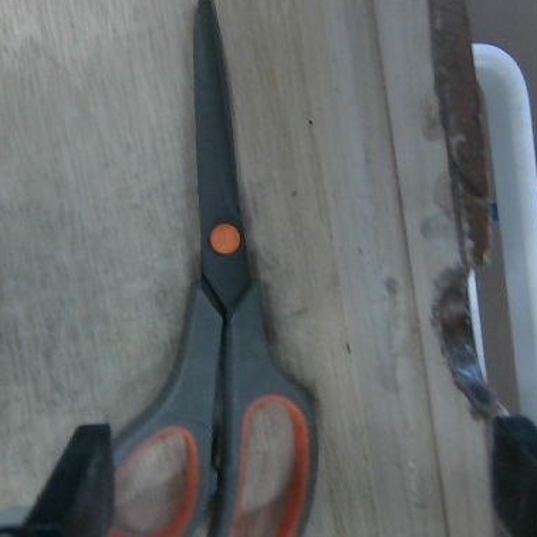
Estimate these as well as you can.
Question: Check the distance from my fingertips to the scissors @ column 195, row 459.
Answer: 7.1 cm

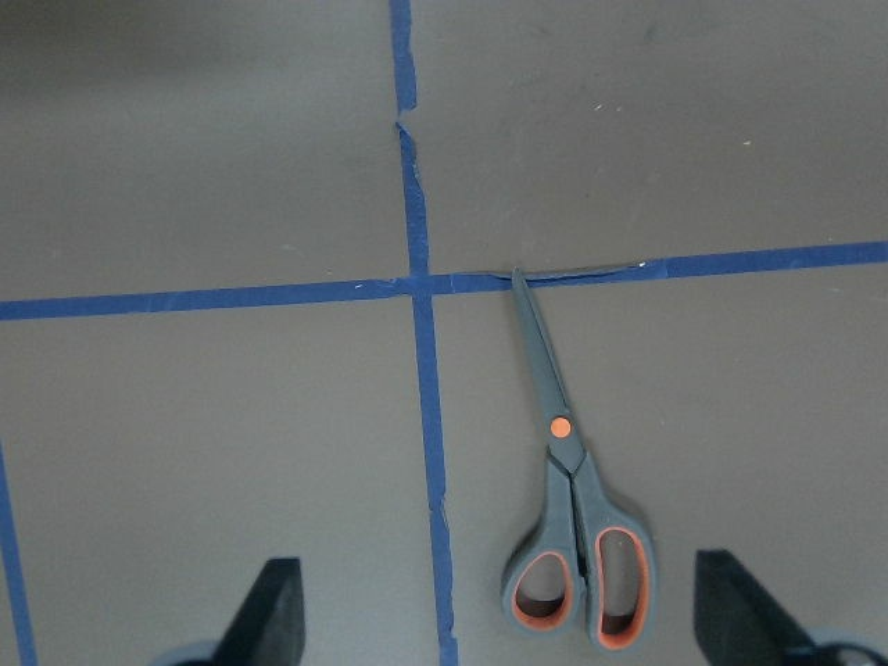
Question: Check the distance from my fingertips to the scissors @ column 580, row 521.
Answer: 17.3 cm

